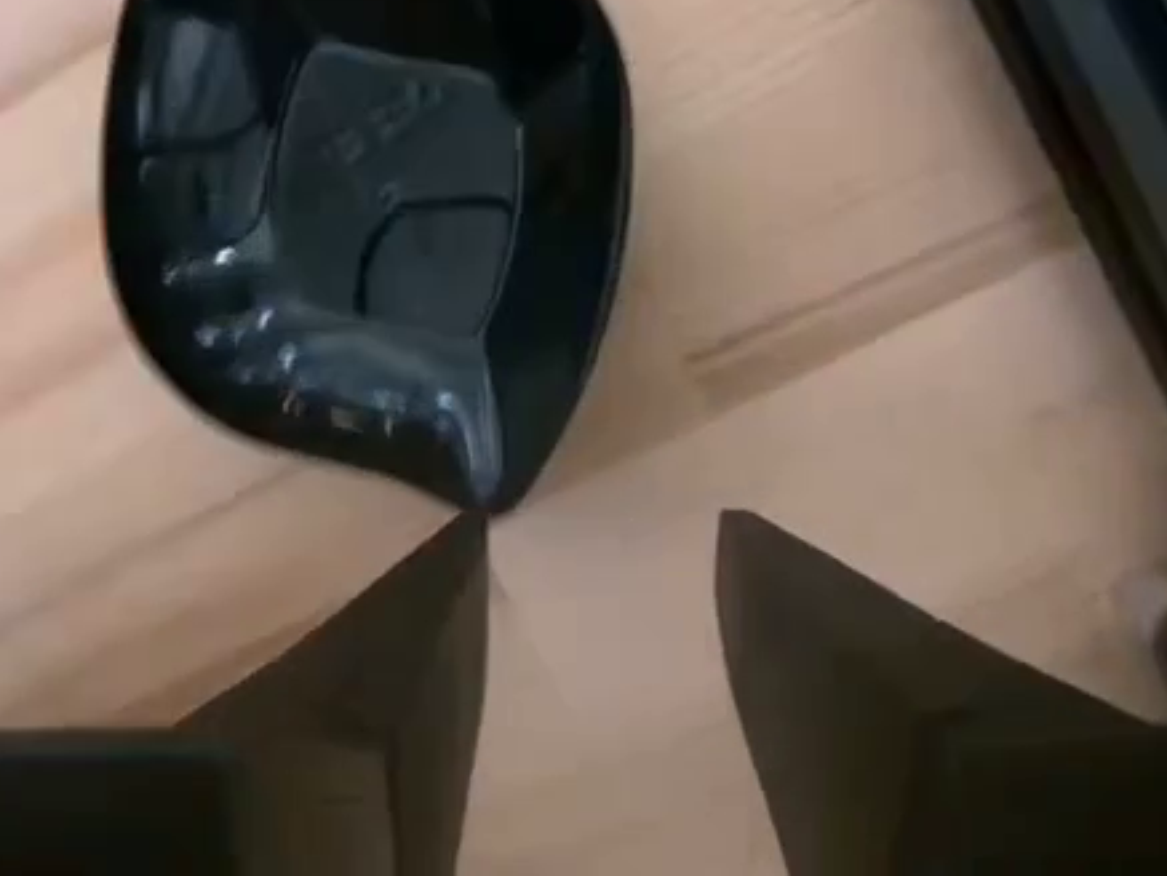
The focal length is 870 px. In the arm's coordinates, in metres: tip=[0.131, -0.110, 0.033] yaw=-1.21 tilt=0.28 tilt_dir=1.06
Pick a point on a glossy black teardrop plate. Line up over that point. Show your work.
Glossy black teardrop plate: at (369, 89)
Going straight down, the gripper lands at: (634, 466)
Gap right in the picture ≈ -0.044 m
Gap up in the picture ≈ 0.065 m
Picture right, in the arm's axes = (cos(yaw), sin(yaw)) = (cos(-1.21), sin(-1.21)) = (0.353, -0.936)
Picture up, in the arm's axes = (-sin(yaw), cos(yaw)) = (0.936, 0.353)
Move = gap right × picture right + gap up × picture up = -0.044 × (0.353, -0.936) + 0.065 × (0.936, 0.353) = (0.045, 0.064) m
New position = tip + move = (0.131, -0.110) + (0.045, 0.064) = (0.176, -0.046) m
Distance to move = √(0.045² + 0.064²) = 0.078 m
Lined up before the move (within 0.02 m)? 0.078 ≥ 0.02, so no
